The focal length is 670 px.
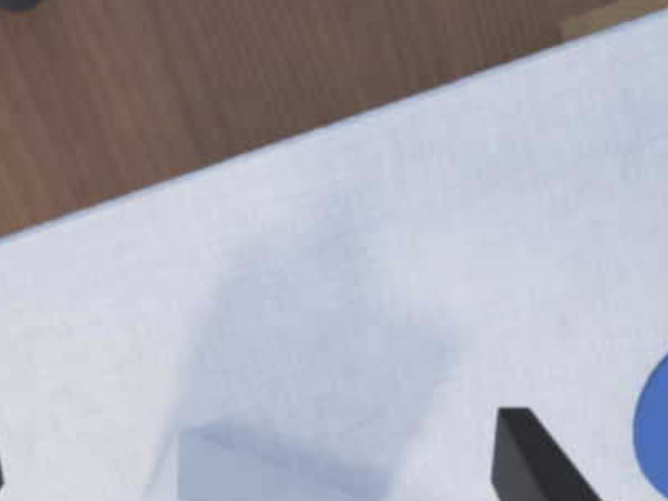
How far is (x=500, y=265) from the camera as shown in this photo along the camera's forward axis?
0.325 m

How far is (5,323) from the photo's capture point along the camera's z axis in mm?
280

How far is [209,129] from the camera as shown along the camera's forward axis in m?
0.891

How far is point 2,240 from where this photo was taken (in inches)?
10.86

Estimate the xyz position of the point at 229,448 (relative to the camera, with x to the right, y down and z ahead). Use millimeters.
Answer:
(-50, 94, 309)

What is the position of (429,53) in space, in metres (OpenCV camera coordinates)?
(0.129, -0.271, 0.940)

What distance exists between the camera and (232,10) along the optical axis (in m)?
0.875

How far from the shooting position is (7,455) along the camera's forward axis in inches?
11.34

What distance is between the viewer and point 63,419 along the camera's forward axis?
0.291m

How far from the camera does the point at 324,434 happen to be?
0.319 metres

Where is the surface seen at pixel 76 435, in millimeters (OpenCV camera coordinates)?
(-117, 84, 293)

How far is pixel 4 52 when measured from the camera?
822mm
